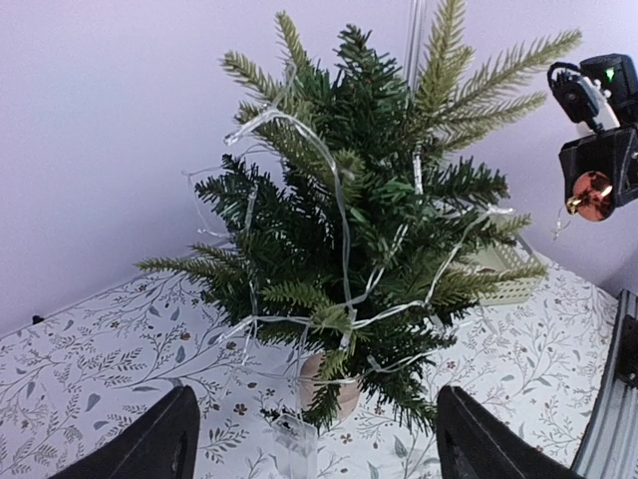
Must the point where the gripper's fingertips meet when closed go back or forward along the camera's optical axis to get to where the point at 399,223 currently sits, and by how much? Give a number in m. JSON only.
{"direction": "forward", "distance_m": 0.080}

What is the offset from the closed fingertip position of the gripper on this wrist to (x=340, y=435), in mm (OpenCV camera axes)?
(29, 189, 266)

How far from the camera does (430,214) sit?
17.9 centimetres

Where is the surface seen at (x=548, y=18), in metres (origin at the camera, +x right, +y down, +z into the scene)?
(0.518, -0.481, 0.526)

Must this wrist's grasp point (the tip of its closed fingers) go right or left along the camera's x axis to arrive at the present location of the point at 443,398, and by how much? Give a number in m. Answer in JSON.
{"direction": "right", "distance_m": 0.038}

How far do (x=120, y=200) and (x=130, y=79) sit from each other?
0.659ft

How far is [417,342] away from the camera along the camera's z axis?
0.21 metres

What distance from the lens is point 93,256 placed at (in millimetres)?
512

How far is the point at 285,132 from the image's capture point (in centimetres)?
17.7

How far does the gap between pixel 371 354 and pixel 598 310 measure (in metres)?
0.64

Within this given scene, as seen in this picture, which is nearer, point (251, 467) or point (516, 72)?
point (516, 72)

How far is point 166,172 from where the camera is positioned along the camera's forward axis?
55.0 cm

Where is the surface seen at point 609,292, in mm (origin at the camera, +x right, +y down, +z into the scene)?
(731, 144, 619)

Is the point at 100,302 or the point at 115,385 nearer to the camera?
the point at 115,385

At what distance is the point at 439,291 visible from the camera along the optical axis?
230 mm

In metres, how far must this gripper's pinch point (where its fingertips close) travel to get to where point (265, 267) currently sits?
0.13

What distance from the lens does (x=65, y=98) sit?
37.4 cm

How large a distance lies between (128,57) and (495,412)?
0.74m

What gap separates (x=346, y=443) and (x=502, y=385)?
24.6 cm

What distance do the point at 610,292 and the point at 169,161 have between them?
3.366 feet

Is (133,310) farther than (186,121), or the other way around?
(186,121)

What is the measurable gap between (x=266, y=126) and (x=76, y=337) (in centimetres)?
49.5

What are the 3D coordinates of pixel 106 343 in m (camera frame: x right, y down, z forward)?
(-0.324, 0.168, 0.439)

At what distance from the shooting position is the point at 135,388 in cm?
38.4

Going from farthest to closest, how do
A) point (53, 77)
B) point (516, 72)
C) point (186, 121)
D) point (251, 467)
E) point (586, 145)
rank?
point (186, 121), point (53, 77), point (251, 467), point (586, 145), point (516, 72)

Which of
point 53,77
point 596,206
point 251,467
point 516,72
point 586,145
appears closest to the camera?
point 516,72

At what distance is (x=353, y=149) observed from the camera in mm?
208
